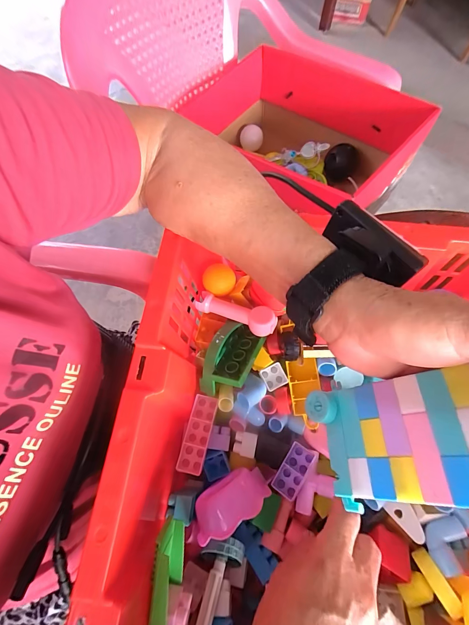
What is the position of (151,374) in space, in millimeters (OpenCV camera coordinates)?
(-63, 48, 217)

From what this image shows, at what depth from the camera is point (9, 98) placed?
0.509ft

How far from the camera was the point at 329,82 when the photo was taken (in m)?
0.545

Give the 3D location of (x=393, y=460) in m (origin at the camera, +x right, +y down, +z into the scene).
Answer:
(0.100, 0.093, 0.178)

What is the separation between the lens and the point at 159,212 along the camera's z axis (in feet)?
0.792

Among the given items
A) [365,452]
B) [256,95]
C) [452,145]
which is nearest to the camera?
[365,452]

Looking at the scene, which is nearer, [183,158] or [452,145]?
[183,158]

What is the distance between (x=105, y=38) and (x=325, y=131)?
454mm

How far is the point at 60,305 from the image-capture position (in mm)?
245

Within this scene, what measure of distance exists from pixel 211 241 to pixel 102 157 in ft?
0.312

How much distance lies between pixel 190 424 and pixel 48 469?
0.402 ft

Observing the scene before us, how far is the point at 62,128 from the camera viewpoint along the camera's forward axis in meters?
0.177

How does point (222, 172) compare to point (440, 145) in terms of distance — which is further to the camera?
point (440, 145)

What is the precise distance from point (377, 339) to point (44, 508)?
0.279 metres

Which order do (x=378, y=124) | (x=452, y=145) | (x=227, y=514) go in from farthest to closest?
(x=452, y=145)
(x=378, y=124)
(x=227, y=514)

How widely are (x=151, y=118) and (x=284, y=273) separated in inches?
6.33

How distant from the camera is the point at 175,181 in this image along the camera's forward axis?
214 millimetres

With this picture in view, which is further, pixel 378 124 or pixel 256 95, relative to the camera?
pixel 256 95

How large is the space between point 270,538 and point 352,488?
134 millimetres

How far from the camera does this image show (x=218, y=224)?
8.33 inches

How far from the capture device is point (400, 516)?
25.7 centimetres

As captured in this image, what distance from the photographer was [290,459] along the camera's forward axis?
29.2cm

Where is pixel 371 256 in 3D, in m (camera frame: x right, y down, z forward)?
(0.087, -0.035, 0.180)
